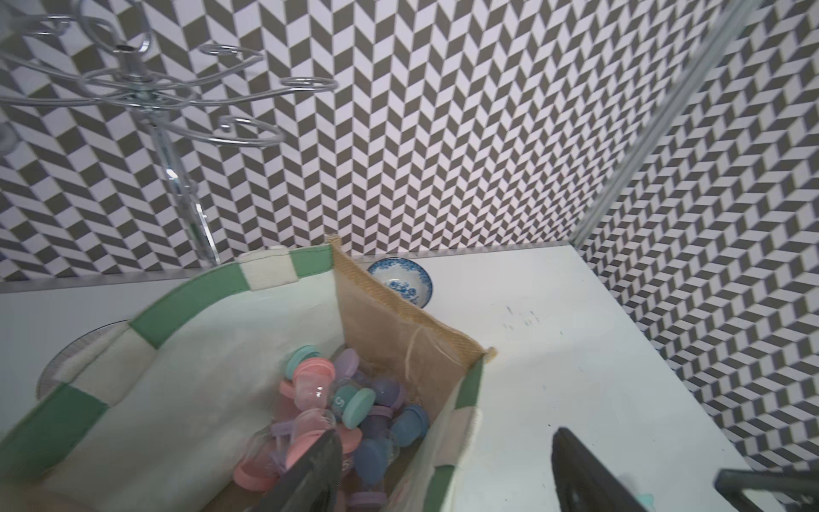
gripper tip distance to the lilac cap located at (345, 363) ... 28.4 centimetres
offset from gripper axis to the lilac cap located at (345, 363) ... left 10.2 centimetres; down 17.0 centimetres
